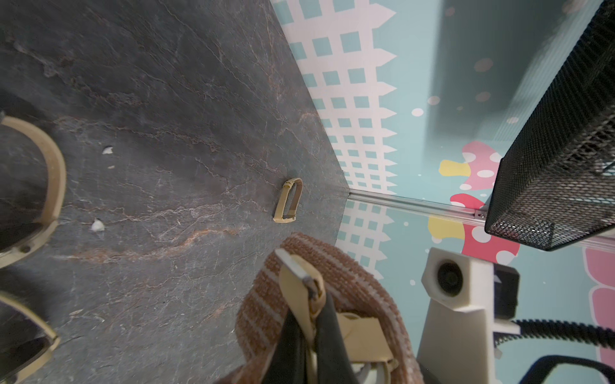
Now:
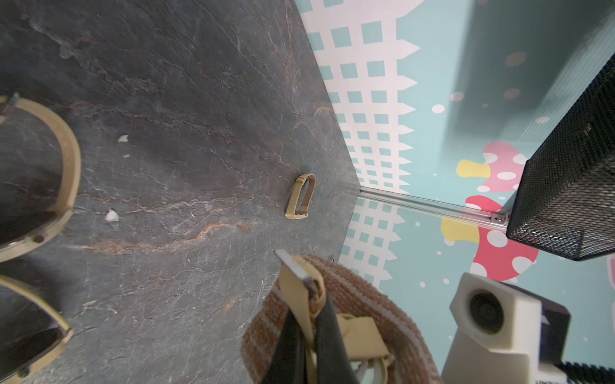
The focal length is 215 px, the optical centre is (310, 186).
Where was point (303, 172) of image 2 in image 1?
[290, 177]
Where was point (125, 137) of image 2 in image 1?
[109, 149]
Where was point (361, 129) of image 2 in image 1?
[347, 133]
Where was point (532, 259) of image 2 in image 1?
[515, 253]
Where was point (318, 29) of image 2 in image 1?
[299, 39]
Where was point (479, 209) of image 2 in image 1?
[464, 207]
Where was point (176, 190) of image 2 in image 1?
[161, 198]
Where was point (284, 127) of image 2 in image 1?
[269, 134]
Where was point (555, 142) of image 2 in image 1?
[523, 141]
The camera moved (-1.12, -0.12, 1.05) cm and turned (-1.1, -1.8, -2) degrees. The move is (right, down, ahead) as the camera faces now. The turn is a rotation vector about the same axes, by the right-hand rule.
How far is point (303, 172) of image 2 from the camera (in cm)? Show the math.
In image 1: (290, 177)
Lens distortion: small
With the camera's turn undone = (290, 177) rotated by (1.1, 1.8, 2) degrees = (297, 172)
Shift in x = 297 − 303 = -6 px, too small to triangulate
Depth ≈ 39.4 cm
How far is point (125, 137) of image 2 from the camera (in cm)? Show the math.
In image 1: (109, 149)
Lens distortion: small
With the camera's turn undone = (109, 149) rotated by (1.1, 1.8, 2) degrees = (122, 139)
Shift in x = 122 − 125 = -3 px, too small to triangulate
Depth ≈ 15.8 cm
